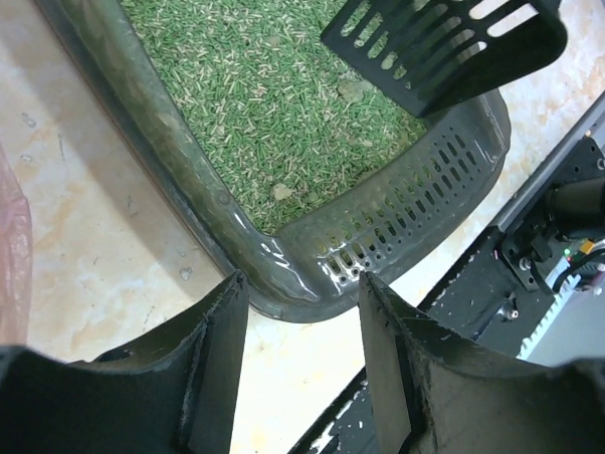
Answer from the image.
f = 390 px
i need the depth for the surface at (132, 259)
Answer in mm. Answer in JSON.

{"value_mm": 278}

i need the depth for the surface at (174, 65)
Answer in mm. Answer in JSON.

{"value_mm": 261}

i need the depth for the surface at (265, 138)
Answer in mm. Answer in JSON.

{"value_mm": 286}

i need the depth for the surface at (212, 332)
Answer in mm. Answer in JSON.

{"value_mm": 93}

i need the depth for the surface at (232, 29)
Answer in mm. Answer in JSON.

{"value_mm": 272}

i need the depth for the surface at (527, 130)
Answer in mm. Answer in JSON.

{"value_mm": 431}

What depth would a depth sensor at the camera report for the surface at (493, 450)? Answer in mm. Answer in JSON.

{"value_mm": 51}

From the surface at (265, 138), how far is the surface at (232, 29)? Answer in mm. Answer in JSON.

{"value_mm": 77}

